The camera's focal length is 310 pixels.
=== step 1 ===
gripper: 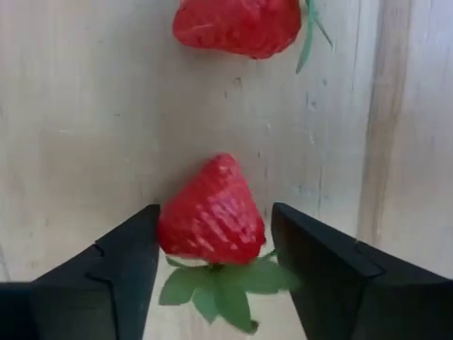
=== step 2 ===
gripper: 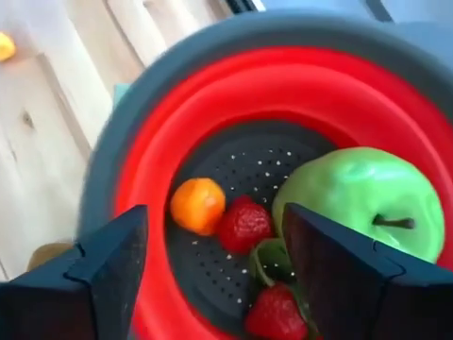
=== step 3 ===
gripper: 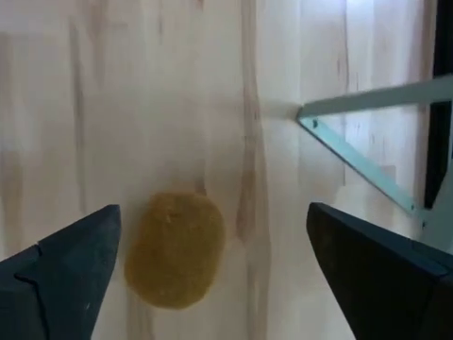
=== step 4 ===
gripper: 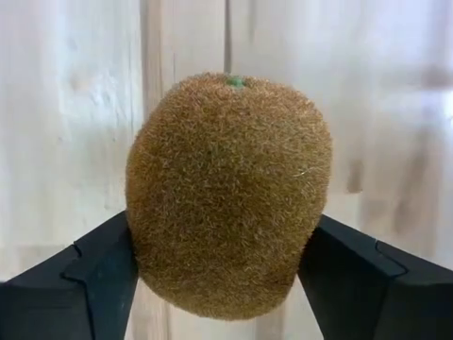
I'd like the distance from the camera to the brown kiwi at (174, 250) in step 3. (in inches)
7.0 inches.
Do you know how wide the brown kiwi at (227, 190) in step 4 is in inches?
2.1 inches.
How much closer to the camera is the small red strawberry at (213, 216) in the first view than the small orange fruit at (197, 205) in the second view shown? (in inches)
3.4 inches.
